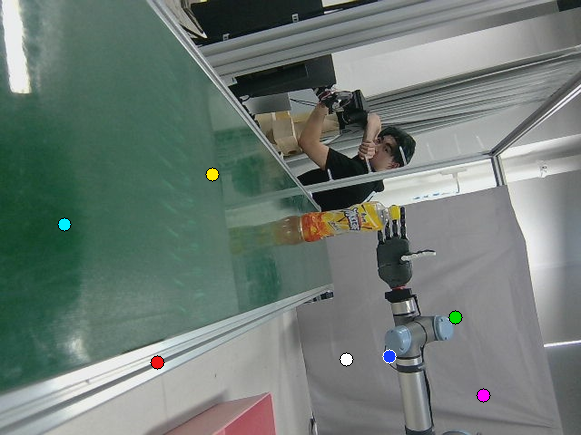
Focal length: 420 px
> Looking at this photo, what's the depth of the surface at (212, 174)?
1.3ft
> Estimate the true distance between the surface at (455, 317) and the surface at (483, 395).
1.0ft
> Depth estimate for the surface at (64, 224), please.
0.6ft
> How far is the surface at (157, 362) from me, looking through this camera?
0.8ft
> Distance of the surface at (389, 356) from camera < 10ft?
yes
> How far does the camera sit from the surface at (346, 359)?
5.6ft
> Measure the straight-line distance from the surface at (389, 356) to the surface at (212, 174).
4.9ft
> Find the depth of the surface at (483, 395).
5.2ft
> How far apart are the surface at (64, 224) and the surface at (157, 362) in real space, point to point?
0.3ft
